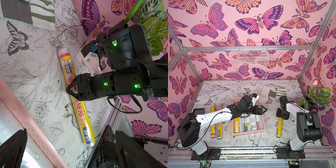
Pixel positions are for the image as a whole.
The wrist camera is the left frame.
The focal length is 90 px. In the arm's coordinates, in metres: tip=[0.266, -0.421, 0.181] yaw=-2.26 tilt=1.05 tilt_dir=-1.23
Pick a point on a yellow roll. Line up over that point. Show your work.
Yellow roll: pixel (83, 113)
Spot straight below the gripper: (37, 130)
Gap right in the picture ≈ 0.163 m
Gap up in the picture ≈ 0.035 m
Picture right, in the arm's axes = (cos(yaw), sin(yaw)) = (cos(-2.26), sin(-2.26)) = (-0.636, -0.772)
Picture up, in the arm's axes = (-sin(yaw), cos(yaw)) = (0.772, -0.636)
Move = gap right · picture right + gap up · picture up = 0.163 · (-0.636, -0.772) + 0.035 · (0.772, -0.636) = (-0.077, -0.148) m
Target = tip + move = (0.266, -0.421) + (-0.077, -0.148) = (0.189, -0.569) m
Distance to move = √((-0.077)² + (-0.148)²) = 0.167 m
Lined up already (within 0.02 m)? 0.167 ≥ 0.02, so no
